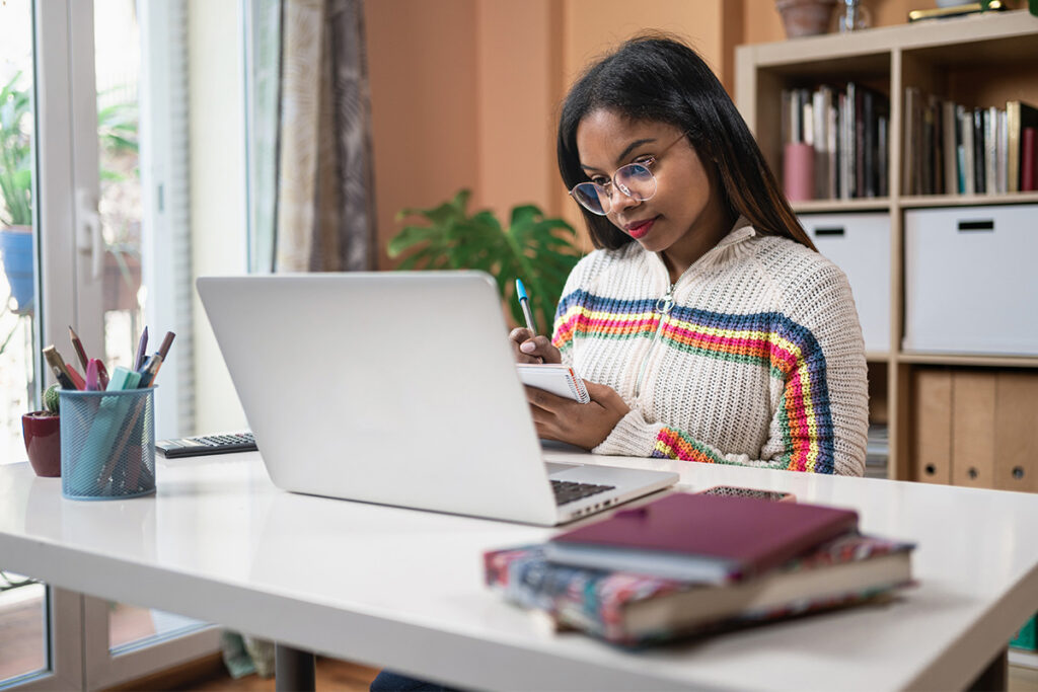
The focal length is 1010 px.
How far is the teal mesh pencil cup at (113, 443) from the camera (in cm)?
95.4
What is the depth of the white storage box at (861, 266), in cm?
246.7
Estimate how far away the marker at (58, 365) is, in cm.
98.5
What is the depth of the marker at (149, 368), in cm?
99.8
